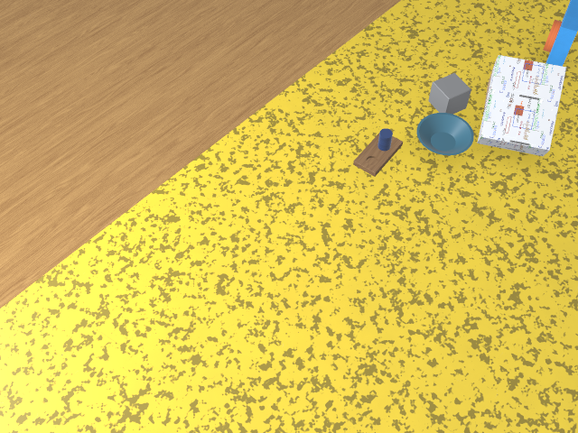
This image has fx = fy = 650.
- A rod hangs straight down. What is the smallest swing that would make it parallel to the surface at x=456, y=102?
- 0 degrees
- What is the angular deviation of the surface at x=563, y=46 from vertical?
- 0 degrees
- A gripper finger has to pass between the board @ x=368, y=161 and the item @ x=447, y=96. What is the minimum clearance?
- 3.7 inches
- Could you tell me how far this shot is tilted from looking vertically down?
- 34 degrees
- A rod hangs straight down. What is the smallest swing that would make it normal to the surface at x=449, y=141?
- 1 degree
